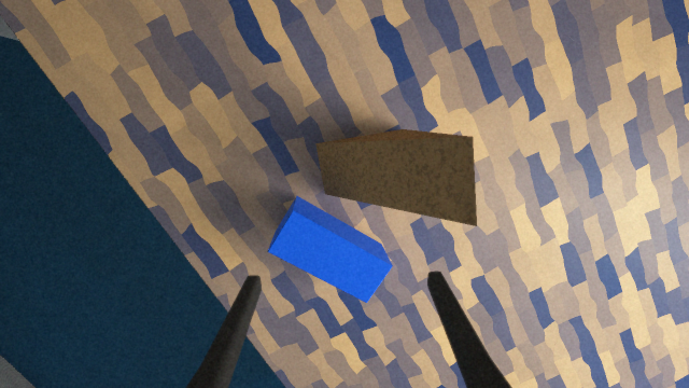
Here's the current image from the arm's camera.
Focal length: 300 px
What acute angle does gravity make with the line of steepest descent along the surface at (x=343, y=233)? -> 1 deg
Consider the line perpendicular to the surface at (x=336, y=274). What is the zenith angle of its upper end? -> 0 deg
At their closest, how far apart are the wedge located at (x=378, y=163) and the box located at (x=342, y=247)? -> 1.4 centimeters
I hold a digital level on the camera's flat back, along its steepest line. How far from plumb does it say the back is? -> 75 deg
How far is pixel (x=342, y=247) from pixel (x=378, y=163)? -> 7.9 centimeters
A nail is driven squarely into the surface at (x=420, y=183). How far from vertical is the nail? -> 58 deg
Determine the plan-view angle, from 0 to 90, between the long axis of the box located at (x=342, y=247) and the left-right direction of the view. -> 32 deg
